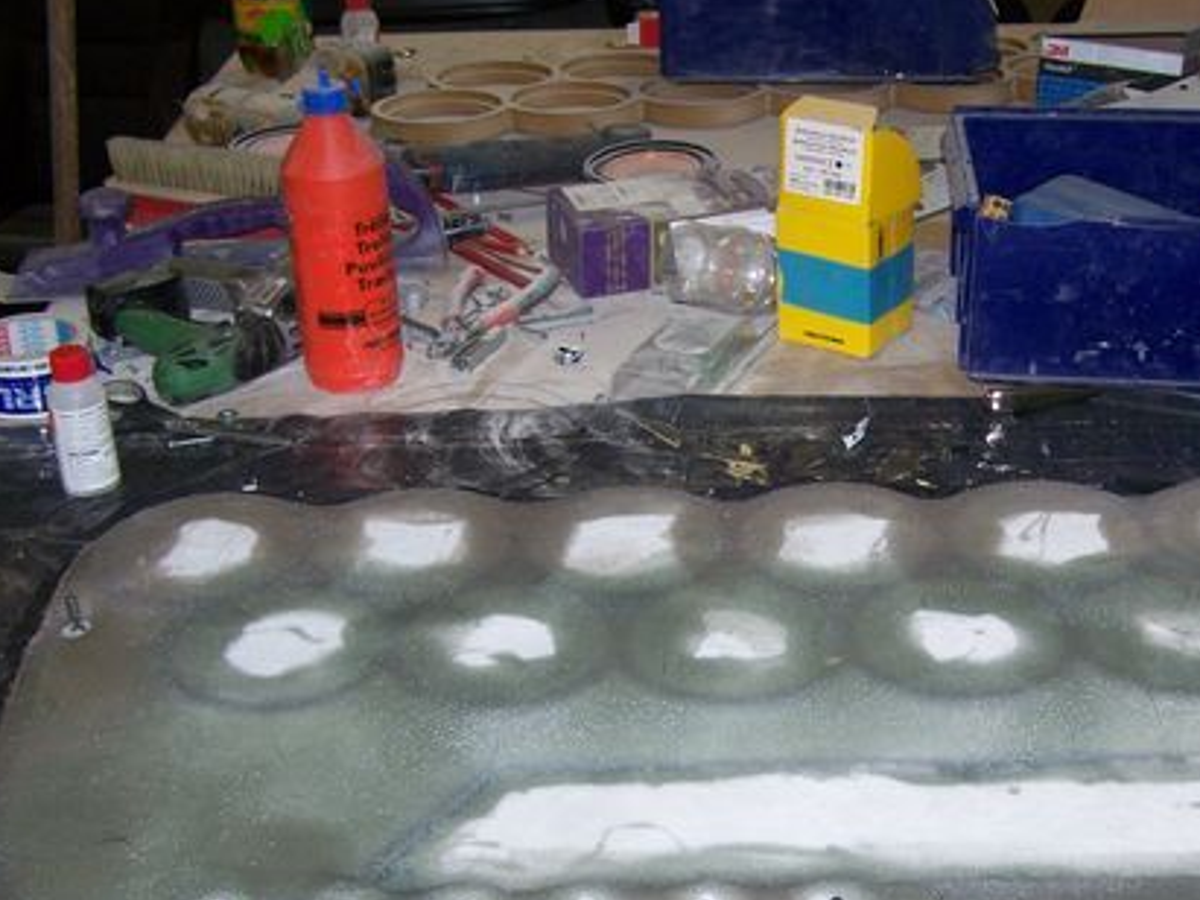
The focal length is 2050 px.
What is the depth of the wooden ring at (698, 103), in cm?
230.9
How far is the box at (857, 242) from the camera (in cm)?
172.6
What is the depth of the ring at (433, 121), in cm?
225.4
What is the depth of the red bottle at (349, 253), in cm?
164.3
